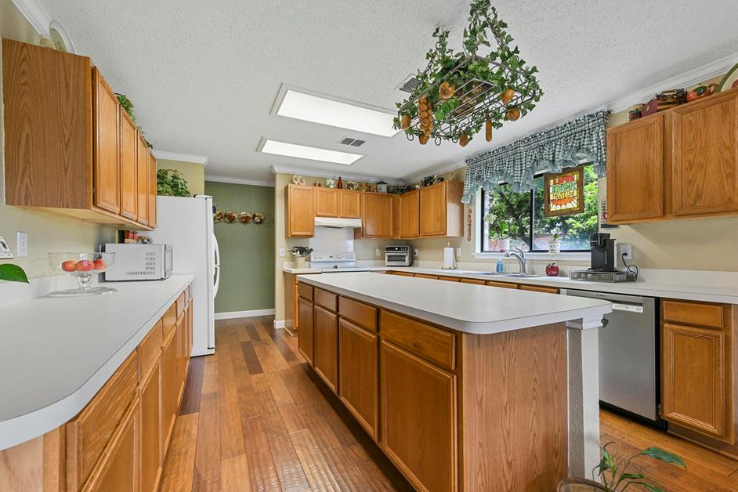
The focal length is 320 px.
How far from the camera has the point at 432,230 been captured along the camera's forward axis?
15.8 feet

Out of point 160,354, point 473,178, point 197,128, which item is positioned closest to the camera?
point 160,354

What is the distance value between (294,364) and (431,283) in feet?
6.05

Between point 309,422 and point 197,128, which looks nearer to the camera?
point 309,422

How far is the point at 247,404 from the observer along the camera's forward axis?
2423 millimetres

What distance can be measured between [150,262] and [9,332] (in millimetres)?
1934

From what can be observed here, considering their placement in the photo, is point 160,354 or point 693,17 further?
point 693,17

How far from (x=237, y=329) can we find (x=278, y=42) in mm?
3983

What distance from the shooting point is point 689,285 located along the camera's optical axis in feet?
7.24

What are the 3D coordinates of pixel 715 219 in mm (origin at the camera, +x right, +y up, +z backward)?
(2441, 183, -2216)

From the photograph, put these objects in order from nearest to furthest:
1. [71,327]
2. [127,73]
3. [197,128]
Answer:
1. [71,327]
2. [127,73]
3. [197,128]

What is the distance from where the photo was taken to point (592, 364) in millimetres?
1337

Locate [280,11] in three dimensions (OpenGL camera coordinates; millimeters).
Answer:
(-487, 1291, -1810)

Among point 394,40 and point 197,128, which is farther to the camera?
point 197,128

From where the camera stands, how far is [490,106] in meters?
1.80

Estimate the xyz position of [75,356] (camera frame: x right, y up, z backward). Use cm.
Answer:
(-71, -27, -79)

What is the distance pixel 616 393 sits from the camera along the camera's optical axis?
7.28 ft

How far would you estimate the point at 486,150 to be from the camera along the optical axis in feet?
13.4

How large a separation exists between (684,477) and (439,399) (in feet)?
4.93

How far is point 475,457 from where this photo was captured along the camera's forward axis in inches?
44.9

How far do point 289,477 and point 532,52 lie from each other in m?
2.91

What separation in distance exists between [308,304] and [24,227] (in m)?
1.78

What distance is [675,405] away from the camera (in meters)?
1.92
